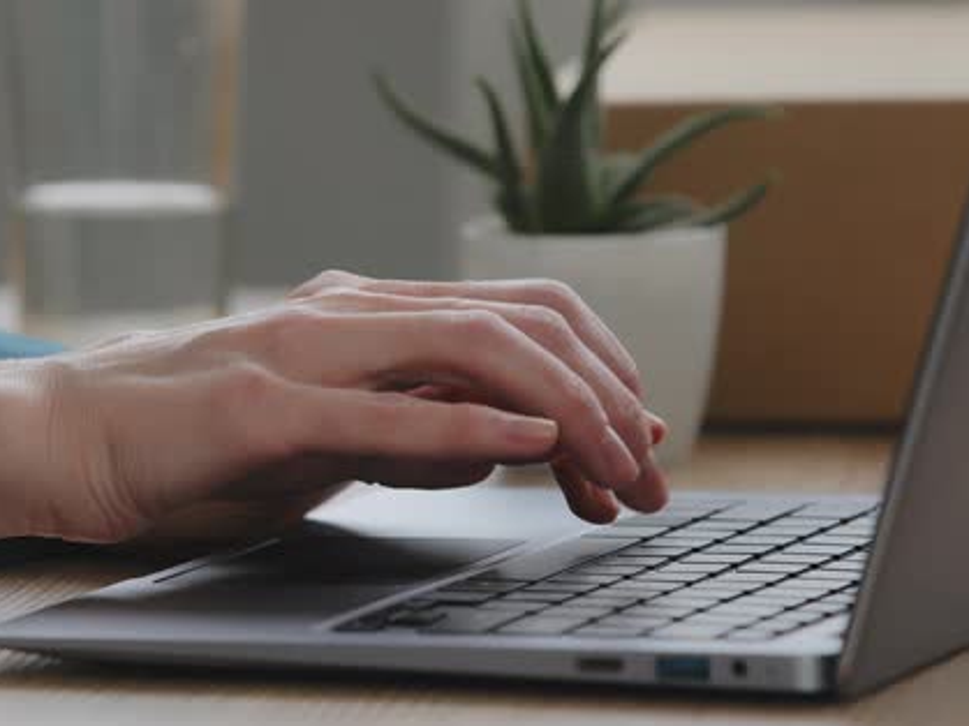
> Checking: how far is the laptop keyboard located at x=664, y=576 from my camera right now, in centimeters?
Depth: 79.0cm.
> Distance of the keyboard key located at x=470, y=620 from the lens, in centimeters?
Close to 74.6cm.
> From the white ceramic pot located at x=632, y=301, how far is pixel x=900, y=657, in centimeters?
approx 36.6cm
